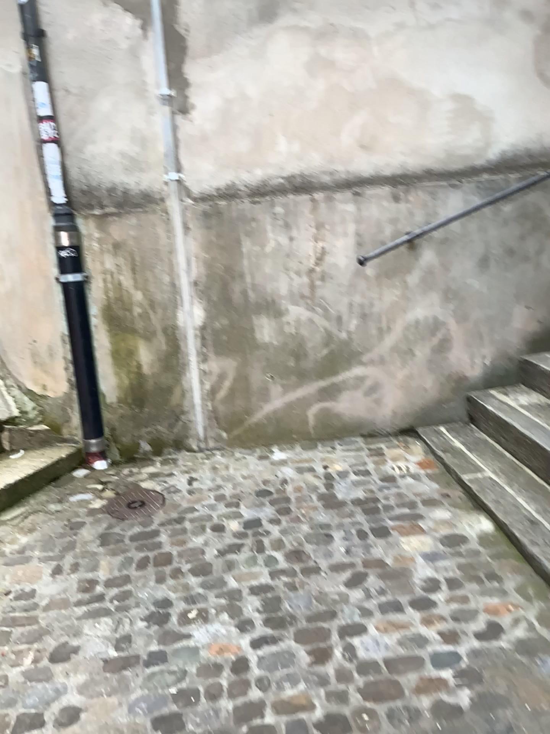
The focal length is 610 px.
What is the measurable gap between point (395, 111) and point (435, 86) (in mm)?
240

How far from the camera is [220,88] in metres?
3.02

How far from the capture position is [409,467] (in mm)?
2871

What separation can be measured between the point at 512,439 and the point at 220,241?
1.70 metres

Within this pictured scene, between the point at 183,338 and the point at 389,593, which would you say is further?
the point at 183,338

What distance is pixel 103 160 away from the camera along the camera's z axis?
3.03m

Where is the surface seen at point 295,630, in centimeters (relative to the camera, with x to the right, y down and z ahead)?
(7, 85, 192)

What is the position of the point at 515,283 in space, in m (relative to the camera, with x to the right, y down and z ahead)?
(1.28, -0.40, 3.24)

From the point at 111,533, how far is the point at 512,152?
268cm

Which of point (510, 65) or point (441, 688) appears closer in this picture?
point (441, 688)

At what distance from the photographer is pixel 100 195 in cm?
305

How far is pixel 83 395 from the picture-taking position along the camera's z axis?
3.14 meters

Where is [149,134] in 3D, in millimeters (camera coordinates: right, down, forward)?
(-617, -1108, 3020)

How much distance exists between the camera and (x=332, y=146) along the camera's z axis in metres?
3.10

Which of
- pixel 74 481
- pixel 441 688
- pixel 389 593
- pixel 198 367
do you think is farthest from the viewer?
pixel 198 367

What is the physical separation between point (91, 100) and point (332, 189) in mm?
1262

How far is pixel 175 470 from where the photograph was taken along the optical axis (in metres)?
3.03

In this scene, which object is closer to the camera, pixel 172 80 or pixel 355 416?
pixel 172 80

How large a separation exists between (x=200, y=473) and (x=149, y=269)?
1056mm

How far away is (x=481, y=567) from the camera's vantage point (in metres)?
2.15

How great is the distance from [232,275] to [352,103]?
1053 millimetres

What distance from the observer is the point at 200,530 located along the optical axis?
2.47 meters

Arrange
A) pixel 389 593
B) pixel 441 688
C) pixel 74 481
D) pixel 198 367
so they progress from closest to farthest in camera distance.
pixel 441 688
pixel 389 593
pixel 74 481
pixel 198 367
